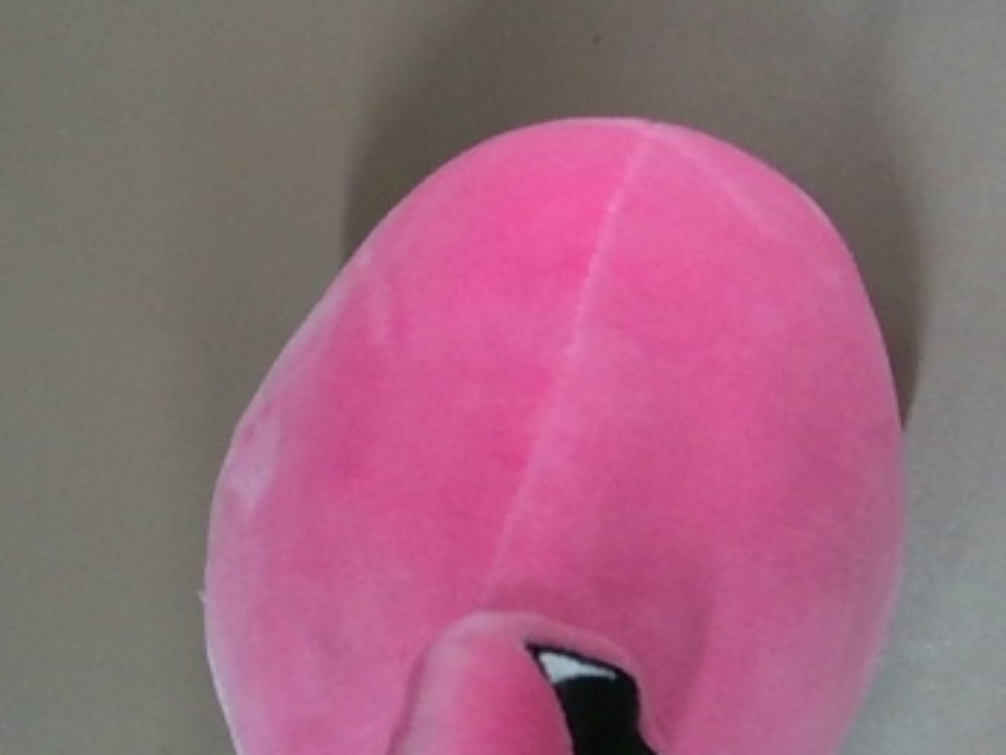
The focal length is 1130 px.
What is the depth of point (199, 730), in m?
0.382
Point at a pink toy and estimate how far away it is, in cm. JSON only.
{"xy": [558, 511], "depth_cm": 16.4}
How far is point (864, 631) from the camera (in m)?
0.221
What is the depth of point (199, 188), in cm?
30.1
